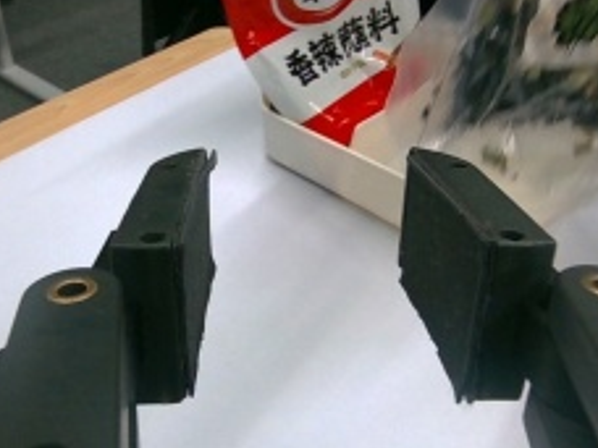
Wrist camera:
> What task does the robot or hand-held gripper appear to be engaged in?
The open gripper appears to be positioned near a container of packaged food, possibly to pick up or place an item.
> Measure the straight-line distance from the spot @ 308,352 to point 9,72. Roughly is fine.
Straight line: 176 cm.
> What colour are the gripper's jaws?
Black or dark grey
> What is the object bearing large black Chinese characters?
A packet of spicy dipping seasoning
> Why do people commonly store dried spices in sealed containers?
Sealed containers keep out moisture and air, which helps the spices retain their flavour.
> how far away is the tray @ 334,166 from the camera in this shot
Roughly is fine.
About 41 cm from the camera.
